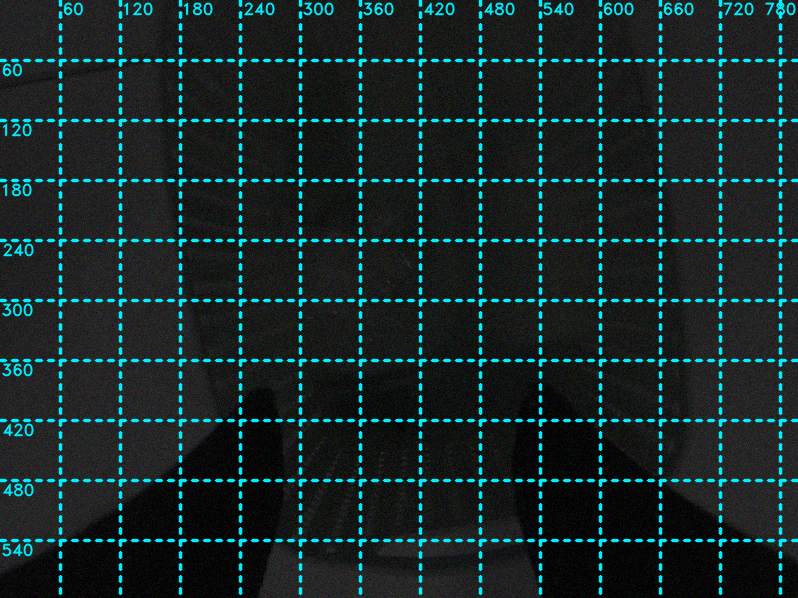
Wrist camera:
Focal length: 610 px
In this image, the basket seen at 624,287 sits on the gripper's right.
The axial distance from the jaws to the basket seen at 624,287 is 10.7 centimetres.
